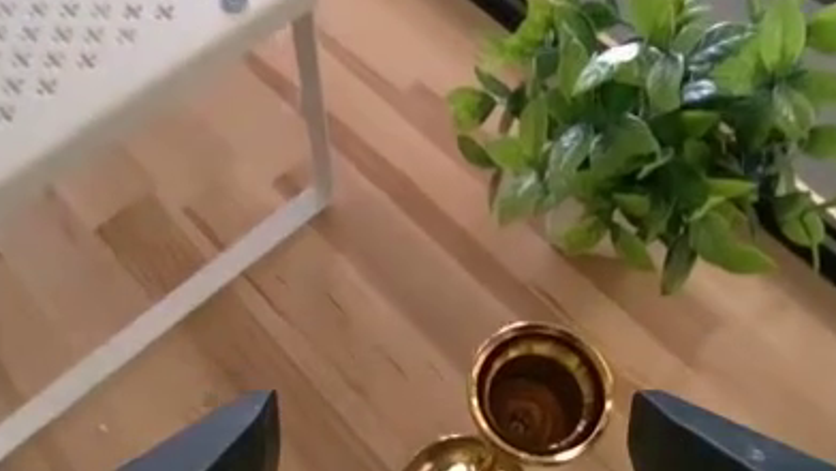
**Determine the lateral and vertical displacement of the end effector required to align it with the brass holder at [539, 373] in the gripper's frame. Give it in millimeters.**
right: 23; down: 22

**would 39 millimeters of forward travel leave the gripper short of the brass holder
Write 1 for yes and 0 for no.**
1

